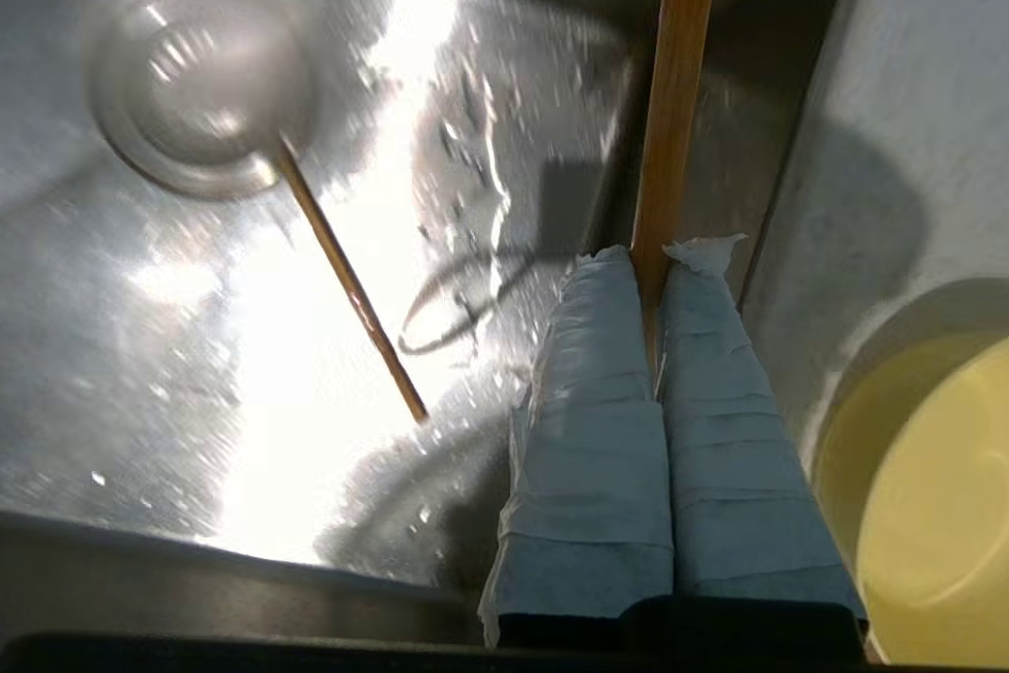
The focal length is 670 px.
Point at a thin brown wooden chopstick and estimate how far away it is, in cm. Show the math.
Pixel: (285, 159)
Edges: (277, 145), (421, 420)
Apparent size = sqrt((421 - 277)**2 + (420 - 145)**2) = 310 px
True size ~ 18.8 cm
Depth = focal length * true size / apparent size = 670 * 18.8 / 310 = 40.6 cm
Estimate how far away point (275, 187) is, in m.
0.398
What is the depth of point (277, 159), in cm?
39.6
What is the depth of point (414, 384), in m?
0.422
